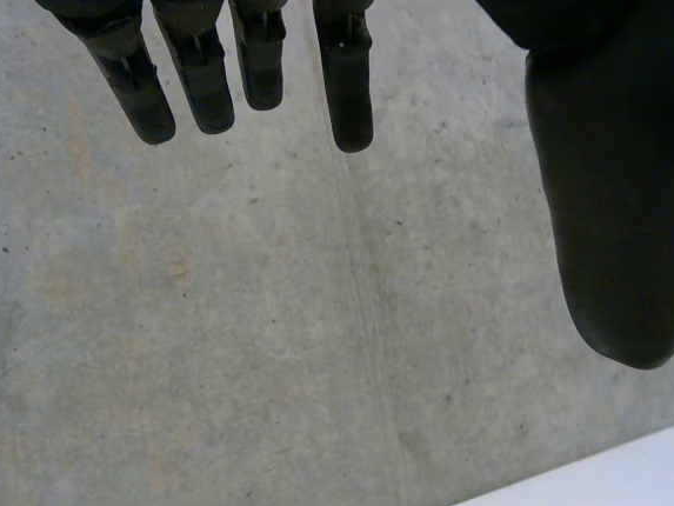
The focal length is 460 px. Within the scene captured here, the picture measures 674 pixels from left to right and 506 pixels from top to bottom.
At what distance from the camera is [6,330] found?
56.8 centimetres

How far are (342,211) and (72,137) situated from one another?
1.227ft

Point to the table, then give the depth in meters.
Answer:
[633,490], 0.610 meters

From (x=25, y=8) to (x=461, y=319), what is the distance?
2.439 feet

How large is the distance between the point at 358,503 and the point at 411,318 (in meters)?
0.270

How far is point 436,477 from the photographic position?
26.32 inches

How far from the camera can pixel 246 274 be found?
2.105ft

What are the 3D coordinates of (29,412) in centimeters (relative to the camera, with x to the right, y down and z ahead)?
(-37.1, 19.3, 56.3)

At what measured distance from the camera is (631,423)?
0.758m

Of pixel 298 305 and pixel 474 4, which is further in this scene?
pixel 474 4

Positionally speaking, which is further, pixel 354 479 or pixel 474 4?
pixel 474 4

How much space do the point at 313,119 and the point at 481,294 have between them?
37.5cm

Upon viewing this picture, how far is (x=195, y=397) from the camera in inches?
23.90

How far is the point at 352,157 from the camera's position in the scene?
700mm

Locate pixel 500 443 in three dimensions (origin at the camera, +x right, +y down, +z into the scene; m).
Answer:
(0.252, 0.294, 0.699)

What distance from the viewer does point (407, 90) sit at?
0.737m

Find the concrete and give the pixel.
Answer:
[269,326]

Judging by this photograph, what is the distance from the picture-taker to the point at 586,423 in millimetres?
738
